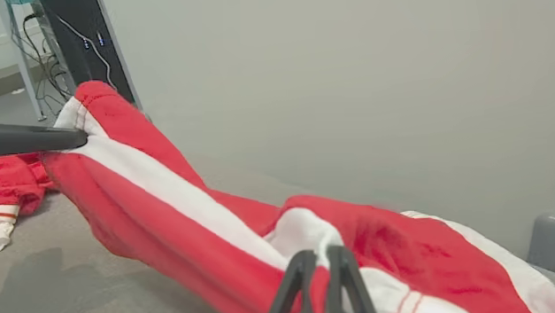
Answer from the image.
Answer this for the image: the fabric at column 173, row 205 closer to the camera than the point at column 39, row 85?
Yep.
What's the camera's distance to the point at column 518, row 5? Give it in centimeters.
Roughly 47.9 cm.
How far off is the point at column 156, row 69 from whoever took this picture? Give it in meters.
Roughly 1.026 m.
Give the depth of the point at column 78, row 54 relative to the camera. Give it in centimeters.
Roughly 190.9 cm.
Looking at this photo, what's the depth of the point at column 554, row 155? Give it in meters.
Roughly 0.507 m.
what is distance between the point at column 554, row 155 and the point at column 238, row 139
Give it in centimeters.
Roughly 59.5 cm.
